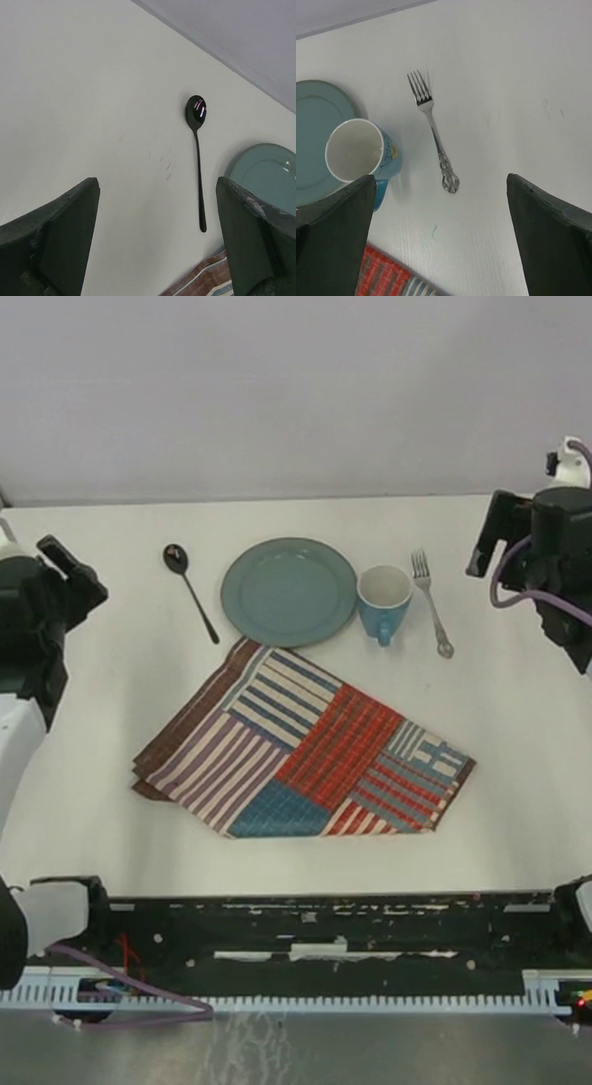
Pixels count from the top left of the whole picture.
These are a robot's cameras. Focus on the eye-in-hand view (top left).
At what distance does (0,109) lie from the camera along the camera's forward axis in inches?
13.38

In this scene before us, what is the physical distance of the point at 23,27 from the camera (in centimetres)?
38.2

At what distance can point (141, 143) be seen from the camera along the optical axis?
0.396 metres

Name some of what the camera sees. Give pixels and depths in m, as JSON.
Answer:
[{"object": "black spoon", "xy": [199, 167], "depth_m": 0.418}]

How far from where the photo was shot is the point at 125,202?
36.2cm

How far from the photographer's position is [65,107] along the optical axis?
1.215ft

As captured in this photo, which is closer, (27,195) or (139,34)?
(27,195)

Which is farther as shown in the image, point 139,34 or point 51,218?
point 139,34

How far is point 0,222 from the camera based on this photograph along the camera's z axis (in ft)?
1.000

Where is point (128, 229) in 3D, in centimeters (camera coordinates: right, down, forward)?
(-2.5, 10.5, 35.3)

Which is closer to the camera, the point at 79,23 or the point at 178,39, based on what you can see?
the point at 79,23

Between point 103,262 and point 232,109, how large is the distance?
32.8 cm

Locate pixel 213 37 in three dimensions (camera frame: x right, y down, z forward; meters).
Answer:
(0.120, -0.199, 0.487)

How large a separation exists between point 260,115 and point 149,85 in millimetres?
228

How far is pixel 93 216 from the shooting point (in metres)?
0.136

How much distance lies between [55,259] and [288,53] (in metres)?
0.495

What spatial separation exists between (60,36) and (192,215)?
0.321 meters

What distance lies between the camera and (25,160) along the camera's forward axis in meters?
0.333
